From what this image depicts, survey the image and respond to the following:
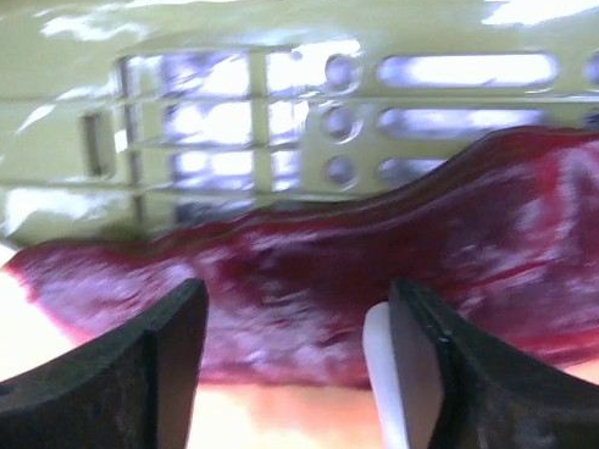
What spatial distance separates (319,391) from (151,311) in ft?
0.23

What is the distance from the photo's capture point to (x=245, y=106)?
6.91 inches

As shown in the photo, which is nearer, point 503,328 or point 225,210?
point 503,328

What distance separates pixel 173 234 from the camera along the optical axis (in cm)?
17.7

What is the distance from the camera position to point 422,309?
11.4cm

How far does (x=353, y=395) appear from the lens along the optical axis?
0.531ft

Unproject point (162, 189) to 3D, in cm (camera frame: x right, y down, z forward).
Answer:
(-4.9, -1.3, 19.3)

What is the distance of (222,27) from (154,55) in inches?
1.05

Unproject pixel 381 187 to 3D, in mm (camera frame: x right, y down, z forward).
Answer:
(27, -12, 171)

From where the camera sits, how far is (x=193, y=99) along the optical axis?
180 millimetres

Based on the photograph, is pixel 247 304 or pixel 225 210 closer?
pixel 247 304

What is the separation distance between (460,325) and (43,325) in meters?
0.14

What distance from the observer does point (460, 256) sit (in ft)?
0.48

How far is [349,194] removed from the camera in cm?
17.4

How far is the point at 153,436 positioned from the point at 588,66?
143mm

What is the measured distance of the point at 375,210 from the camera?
6.14 inches

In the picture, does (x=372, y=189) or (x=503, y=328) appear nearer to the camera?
(x=503, y=328)

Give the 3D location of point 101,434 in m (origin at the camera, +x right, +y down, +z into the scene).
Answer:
(-0.028, 0.030, 0.077)

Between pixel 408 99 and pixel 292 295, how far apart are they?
0.228 ft

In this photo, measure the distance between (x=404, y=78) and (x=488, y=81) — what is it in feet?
0.08

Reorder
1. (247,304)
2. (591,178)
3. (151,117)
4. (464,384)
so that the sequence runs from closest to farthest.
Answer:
(464,384)
(591,178)
(247,304)
(151,117)

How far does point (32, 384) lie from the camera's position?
78 millimetres

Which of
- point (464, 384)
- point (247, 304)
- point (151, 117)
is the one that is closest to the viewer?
point (464, 384)
